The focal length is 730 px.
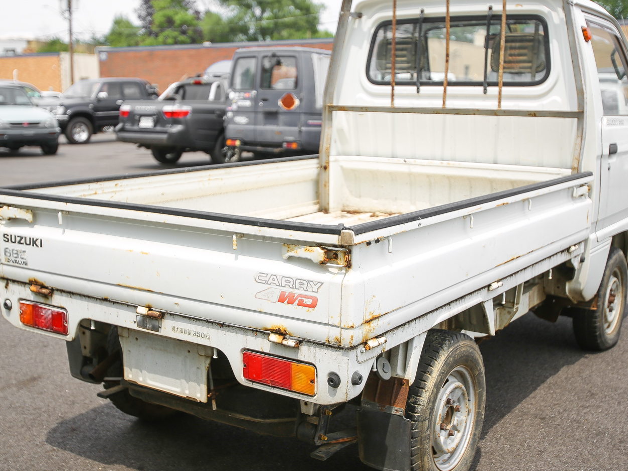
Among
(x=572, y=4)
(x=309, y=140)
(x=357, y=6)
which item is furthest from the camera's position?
(x=309, y=140)

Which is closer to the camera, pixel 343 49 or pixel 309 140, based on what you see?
pixel 343 49

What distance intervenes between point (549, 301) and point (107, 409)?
2876 millimetres

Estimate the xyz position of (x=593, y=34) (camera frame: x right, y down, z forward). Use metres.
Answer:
(1.81, -1.30, 4.71)

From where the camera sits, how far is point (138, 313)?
3.00 metres

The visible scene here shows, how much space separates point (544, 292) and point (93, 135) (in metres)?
24.8

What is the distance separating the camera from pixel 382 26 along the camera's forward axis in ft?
16.9

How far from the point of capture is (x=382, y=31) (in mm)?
5170

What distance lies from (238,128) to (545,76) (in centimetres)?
967

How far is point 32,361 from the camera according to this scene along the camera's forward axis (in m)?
4.94

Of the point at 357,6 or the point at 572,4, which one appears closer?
the point at 572,4

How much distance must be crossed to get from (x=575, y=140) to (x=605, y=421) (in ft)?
5.48

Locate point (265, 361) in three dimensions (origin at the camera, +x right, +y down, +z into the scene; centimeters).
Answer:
(-18, 47, 270)

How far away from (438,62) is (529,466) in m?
2.81

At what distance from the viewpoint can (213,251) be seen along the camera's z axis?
9.19 ft

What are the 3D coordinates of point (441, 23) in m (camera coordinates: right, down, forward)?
(0.87, -1.45, 4.98)

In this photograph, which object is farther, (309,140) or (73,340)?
(309,140)

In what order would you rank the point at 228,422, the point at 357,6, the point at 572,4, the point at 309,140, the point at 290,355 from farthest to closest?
the point at 309,140 → the point at 357,6 → the point at 572,4 → the point at 228,422 → the point at 290,355

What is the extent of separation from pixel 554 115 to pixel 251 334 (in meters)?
2.69

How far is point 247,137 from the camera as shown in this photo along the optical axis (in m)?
13.7

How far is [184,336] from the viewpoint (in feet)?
9.54

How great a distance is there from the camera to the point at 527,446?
3749mm

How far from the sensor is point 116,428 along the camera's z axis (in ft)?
13.3
